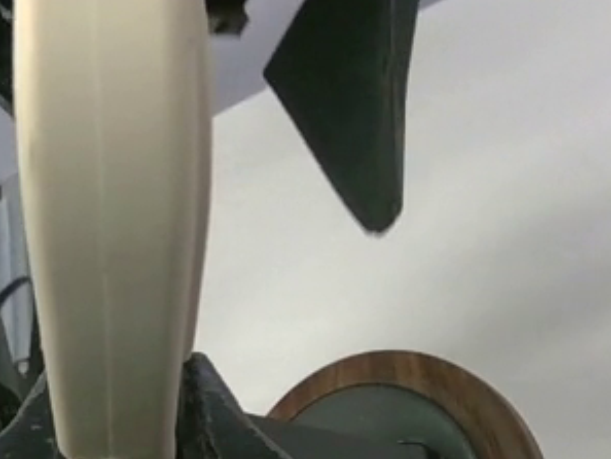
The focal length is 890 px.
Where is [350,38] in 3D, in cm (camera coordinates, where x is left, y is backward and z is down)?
(-1.2, -28.2, -5.8)

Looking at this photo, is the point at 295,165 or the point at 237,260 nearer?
the point at 237,260

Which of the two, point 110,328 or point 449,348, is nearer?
point 110,328

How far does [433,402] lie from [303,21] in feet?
0.441

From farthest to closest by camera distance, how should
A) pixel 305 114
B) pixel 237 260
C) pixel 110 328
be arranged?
pixel 237 260 > pixel 305 114 > pixel 110 328

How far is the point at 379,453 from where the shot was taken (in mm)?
198

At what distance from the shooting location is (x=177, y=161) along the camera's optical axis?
6.8 cm

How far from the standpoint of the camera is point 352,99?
0.927ft

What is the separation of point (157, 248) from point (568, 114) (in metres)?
0.518

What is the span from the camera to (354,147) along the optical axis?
0.282m

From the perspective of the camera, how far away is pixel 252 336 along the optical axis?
53.5 centimetres

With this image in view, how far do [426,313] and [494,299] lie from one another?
0.036 m

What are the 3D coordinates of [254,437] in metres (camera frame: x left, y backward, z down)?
(0.006, -0.102, 0.024)

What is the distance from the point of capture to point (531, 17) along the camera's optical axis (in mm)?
625

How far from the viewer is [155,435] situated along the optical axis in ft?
0.294

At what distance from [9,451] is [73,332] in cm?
2.6

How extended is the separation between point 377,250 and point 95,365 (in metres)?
0.469

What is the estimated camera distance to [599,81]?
1.858 ft

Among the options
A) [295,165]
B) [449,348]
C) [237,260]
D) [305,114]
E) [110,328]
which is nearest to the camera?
[110,328]

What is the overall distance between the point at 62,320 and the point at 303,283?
1.551 ft

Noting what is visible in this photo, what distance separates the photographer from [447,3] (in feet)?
2.186

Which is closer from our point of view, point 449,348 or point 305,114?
point 305,114

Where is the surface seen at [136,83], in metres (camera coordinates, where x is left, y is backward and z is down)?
(0.013, -0.065, -0.011)
